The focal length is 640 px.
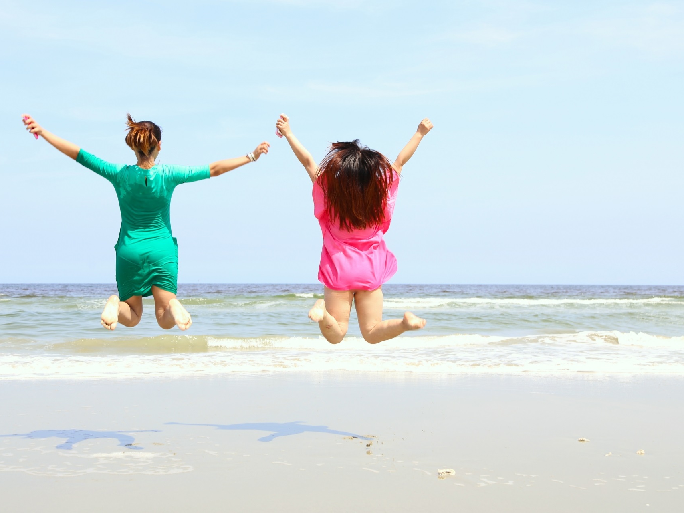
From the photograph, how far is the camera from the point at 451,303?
2892 cm

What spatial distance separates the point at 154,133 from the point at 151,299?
25147 mm

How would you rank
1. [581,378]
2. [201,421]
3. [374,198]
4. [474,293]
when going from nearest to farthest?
[374,198]
[201,421]
[581,378]
[474,293]

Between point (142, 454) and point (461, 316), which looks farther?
point (461, 316)

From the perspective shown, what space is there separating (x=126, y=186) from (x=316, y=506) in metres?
2.77

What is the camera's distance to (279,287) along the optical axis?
70021 mm

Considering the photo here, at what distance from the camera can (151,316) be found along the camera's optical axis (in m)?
18.9

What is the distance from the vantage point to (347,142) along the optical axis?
5025 mm

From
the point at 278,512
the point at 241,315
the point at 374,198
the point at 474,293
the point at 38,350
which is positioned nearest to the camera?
the point at 278,512

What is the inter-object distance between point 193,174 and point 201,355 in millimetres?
6179

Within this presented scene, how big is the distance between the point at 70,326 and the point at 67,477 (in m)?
12.0

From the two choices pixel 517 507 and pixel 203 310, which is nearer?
pixel 517 507

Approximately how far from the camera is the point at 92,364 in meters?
9.66

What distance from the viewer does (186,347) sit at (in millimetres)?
12194

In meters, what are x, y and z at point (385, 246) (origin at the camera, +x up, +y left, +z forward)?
(0.08, -0.35, 5.11)

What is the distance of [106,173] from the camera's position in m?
4.97

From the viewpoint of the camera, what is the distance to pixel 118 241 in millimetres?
5119

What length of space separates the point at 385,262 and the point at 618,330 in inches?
538

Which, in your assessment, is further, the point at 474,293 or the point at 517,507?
the point at 474,293

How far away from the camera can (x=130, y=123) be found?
4.99m

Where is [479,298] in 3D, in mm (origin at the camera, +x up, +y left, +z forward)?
(-2230, -7267, 33751)

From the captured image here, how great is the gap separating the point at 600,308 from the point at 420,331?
13.1m

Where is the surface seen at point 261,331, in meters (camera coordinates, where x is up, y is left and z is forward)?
(-1.76, 1.89, 14.88)
